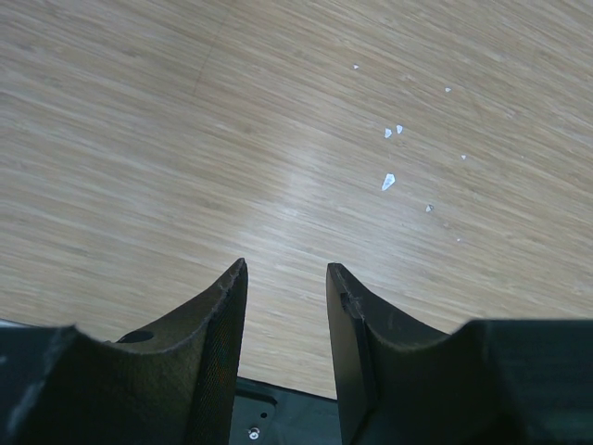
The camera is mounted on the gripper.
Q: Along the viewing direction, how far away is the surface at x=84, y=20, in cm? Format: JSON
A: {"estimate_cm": 25.9}
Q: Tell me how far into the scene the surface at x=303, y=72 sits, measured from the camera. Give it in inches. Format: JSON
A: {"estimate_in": 11.3}
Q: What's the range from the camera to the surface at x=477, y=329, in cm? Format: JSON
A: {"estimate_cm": 3.7}
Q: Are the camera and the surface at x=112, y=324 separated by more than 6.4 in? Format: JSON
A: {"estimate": true}
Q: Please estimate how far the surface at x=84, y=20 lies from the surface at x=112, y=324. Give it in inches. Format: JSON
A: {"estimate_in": 9.6}
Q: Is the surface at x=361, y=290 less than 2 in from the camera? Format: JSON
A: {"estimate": false}
